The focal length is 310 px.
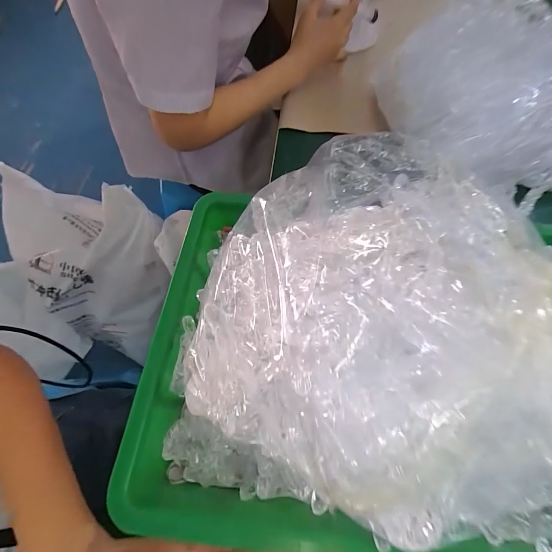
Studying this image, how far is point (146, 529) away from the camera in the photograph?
0.21m

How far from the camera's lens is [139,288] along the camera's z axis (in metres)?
0.79

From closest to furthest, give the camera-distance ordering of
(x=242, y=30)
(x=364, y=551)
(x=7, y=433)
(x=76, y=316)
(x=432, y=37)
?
(x=364, y=551)
(x=7, y=433)
(x=432, y=37)
(x=242, y=30)
(x=76, y=316)

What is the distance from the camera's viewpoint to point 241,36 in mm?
413

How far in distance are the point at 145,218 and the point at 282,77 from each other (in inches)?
15.18

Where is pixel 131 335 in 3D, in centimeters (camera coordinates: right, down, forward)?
(-40.0, 16.2, 88.8)

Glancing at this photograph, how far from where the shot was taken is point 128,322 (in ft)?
2.71

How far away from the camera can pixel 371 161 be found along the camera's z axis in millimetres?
251

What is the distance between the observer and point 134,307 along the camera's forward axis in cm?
81.6

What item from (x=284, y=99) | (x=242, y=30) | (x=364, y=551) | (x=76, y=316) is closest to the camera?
(x=364, y=551)

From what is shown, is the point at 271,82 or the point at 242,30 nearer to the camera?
the point at 242,30

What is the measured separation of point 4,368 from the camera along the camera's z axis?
31.5 cm

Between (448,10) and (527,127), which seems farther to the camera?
(448,10)

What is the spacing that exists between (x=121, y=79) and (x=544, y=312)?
0.53m

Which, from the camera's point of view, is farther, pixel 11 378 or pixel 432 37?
pixel 432 37

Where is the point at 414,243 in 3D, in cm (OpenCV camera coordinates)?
(10.1, -2.5, 22.1)

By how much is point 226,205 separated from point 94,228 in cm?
55.5

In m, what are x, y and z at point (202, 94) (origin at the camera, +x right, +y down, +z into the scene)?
(-0.101, -0.252, 0.412)

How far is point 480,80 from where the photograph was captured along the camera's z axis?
0.37 metres

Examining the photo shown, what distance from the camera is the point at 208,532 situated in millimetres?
216

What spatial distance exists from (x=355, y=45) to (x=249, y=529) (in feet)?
2.37

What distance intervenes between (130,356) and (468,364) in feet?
3.39

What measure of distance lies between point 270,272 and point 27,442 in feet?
0.96
